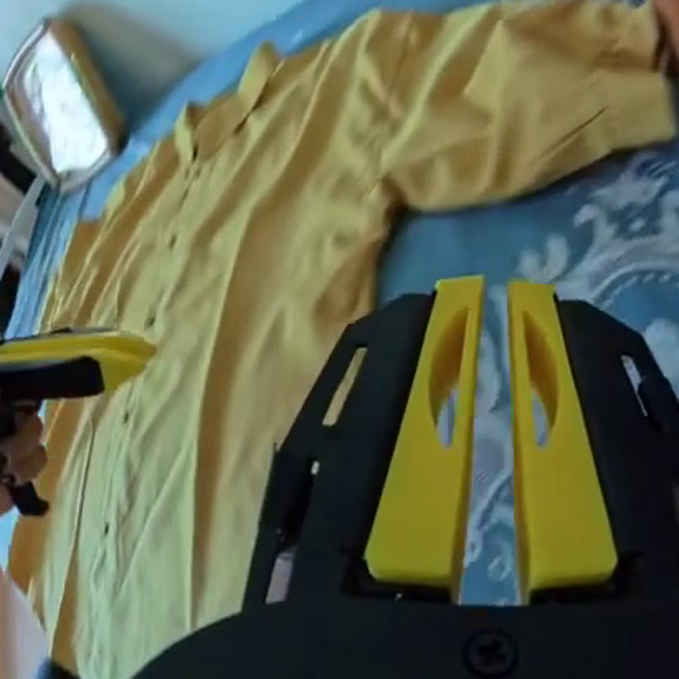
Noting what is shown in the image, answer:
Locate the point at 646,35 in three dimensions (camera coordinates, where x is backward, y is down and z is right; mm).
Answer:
(-219, -206, 191)

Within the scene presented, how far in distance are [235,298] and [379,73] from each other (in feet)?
0.777

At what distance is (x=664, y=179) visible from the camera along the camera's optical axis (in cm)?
19.6

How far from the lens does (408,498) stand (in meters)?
0.071

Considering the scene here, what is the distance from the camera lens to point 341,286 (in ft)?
1.033

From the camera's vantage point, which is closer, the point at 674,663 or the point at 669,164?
the point at 674,663

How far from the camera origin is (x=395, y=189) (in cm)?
31.3

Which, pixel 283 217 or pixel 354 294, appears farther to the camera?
pixel 283 217

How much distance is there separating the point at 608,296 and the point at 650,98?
0.112m

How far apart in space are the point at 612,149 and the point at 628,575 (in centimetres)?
23.6

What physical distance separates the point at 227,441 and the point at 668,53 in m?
0.416

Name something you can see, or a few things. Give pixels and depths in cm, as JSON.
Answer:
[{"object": "shirt", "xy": [240, 318], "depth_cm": 38.6}]

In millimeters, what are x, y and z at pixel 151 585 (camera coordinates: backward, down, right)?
(-384, 214, -180)

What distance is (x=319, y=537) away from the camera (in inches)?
2.72

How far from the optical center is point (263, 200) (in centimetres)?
42.2

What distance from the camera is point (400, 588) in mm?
63

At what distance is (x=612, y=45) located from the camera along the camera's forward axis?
0.784 ft

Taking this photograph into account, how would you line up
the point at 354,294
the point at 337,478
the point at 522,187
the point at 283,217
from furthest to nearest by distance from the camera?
the point at 283,217, the point at 354,294, the point at 522,187, the point at 337,478
